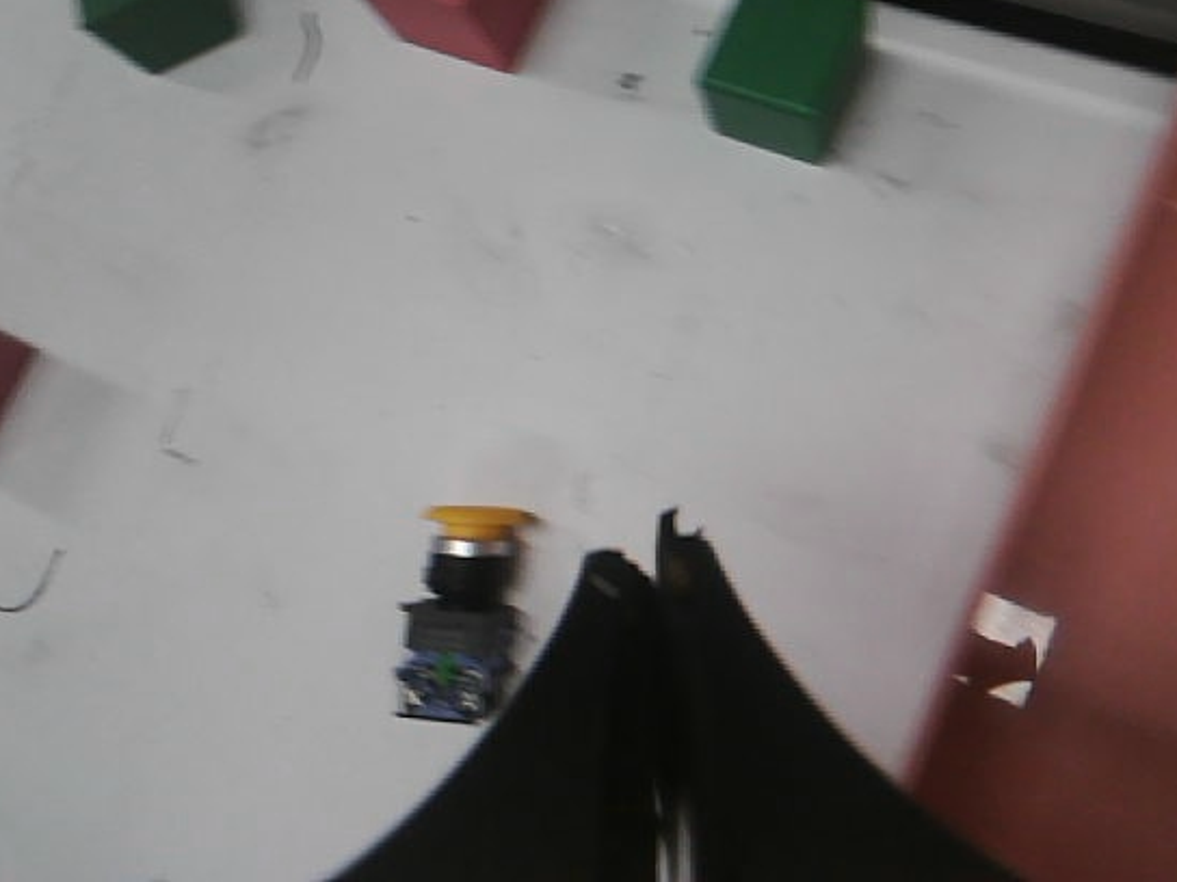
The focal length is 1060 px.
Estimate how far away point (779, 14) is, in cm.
38.3
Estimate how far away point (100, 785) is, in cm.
43.2
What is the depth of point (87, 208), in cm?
49.5
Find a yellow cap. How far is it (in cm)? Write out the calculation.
Location: (461, 524)
Edge pixels: (440, 523), (526, 523)
Apparent size = 526 − 440 = 86 px
True size ≈ 3.4 cm
Depth = focal length × true size / apparent size = 1060 × 3.4 / 86 = 41.9 cm
